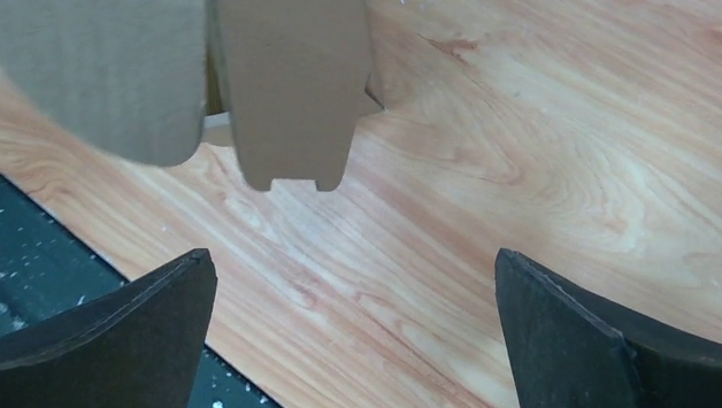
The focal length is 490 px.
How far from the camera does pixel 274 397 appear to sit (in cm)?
26.1

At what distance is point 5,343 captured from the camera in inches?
3.17

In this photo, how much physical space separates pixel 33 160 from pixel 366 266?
0.723 ft

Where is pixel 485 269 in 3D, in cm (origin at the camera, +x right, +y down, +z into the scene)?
(5.9, 3.1, 23.4)

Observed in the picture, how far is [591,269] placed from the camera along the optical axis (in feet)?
0.73

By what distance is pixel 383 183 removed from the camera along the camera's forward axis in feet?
0.81

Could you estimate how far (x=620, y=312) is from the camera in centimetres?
9.6

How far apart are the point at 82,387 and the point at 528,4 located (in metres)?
0.23

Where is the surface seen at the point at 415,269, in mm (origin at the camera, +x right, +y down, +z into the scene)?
(27, 32, 243)

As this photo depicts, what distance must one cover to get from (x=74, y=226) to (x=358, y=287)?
0.589 feet

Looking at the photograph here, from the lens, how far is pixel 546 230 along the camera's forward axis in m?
0.23

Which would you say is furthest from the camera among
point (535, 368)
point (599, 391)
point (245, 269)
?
point (245, 269)

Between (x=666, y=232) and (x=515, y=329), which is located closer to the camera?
(x=515, y=329)

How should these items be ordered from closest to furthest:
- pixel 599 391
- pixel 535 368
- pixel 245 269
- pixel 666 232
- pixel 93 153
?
pixel 599 391, pixel 535 368, pixel 666 232, pixel 245 269, pixel 93 153

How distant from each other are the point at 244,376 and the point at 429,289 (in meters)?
0.11

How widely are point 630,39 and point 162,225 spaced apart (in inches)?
10.02

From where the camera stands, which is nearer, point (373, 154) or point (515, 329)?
point (515, 329)

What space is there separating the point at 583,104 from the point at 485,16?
0.200 feet

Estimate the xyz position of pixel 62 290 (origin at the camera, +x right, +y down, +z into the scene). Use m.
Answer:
(-0.180, 0.052, 0.293)

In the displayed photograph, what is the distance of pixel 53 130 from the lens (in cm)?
29.8

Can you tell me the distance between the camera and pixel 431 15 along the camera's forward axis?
0.24 meters

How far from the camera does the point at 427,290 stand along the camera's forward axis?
0.792ft

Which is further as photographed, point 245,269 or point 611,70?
point 245,269
